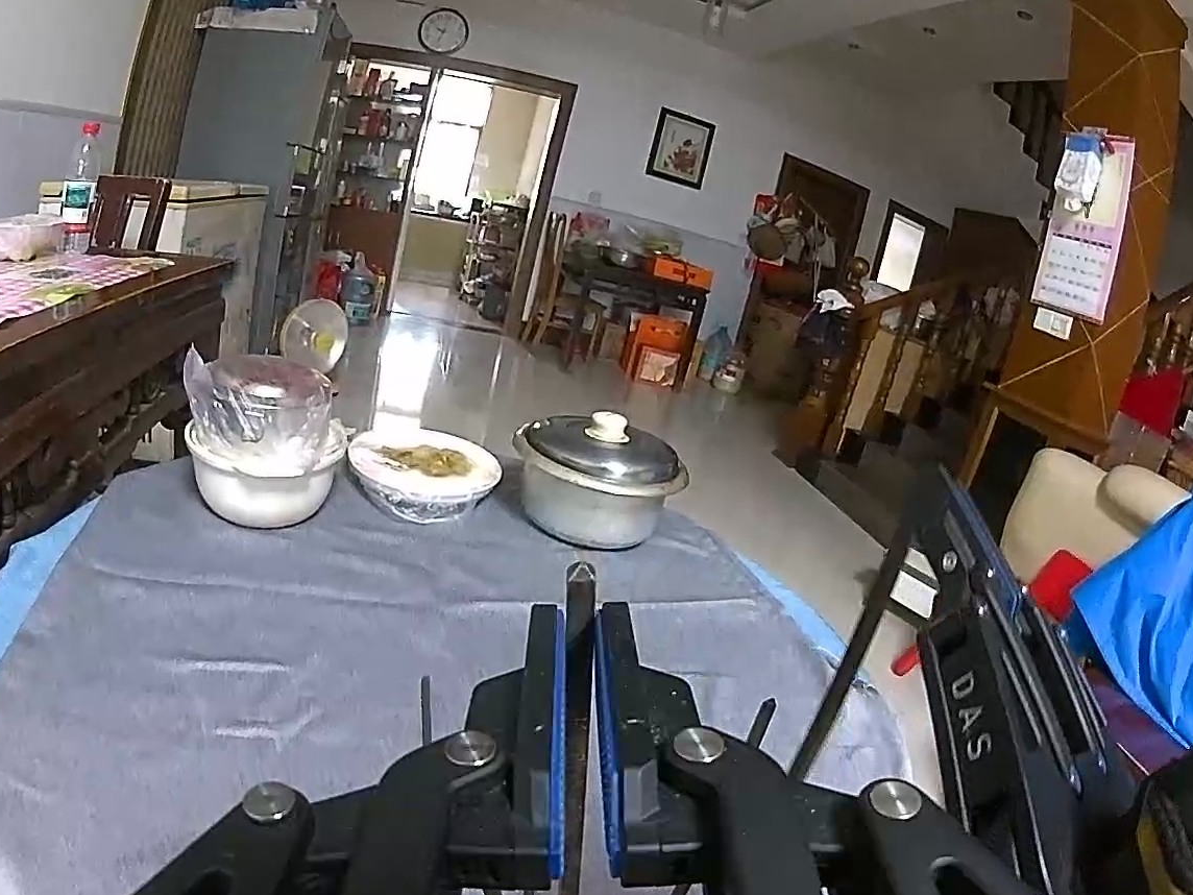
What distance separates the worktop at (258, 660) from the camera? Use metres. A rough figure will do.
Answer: About 0.44 metres.
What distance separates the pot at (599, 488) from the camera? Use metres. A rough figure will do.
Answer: About 0.71 metres.
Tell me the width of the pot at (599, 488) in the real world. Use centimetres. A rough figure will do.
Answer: About 20 centimetres.
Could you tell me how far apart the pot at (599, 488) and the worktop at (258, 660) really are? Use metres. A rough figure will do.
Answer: About 0.41 metres.
